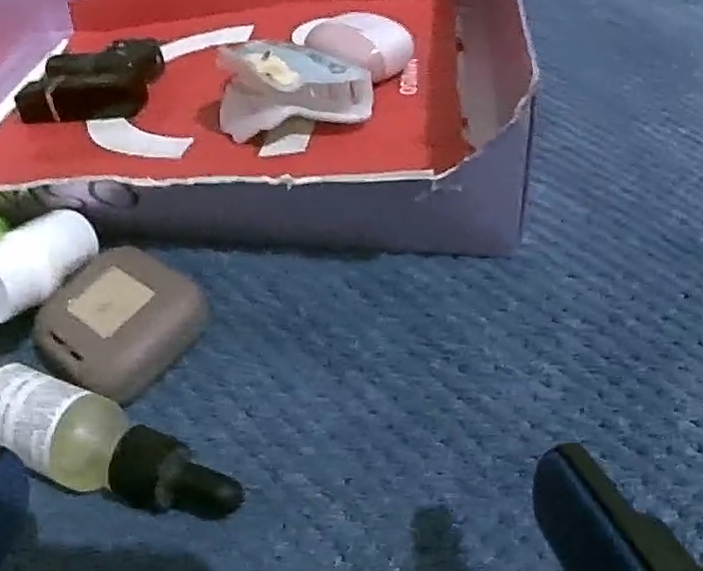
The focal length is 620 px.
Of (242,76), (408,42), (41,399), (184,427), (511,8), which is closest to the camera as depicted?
(41,399)

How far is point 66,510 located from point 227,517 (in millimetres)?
48

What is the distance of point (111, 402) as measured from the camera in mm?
158

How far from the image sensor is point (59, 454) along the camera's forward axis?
143 millimetres

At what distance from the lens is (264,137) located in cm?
26.2

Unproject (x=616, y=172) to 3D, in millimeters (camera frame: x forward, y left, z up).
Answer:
(233, -110, 45)

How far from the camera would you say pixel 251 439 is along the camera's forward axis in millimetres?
166

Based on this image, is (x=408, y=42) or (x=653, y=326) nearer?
(x=653, y=326)

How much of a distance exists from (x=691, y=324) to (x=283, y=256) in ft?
0.465

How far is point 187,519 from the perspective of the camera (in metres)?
0.150

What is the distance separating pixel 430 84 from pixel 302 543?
0.214m

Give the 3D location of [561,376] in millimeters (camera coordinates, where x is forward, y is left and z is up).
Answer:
(173, -62, -27)

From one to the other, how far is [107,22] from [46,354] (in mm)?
283

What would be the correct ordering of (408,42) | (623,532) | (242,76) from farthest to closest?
(408,42) → (242,76) → (623,532)

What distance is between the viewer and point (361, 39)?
0.883ft

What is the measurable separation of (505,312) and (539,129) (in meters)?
0.107

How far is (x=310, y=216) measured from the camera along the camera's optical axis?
197mm

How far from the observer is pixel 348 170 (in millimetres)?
234

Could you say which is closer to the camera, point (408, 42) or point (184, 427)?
point (184, 427)

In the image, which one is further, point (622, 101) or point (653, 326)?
point (622, 101)

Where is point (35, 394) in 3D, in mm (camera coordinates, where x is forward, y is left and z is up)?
(150, 85, -30)

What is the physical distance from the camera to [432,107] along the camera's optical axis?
0.264 m

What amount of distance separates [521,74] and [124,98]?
0.654 feet
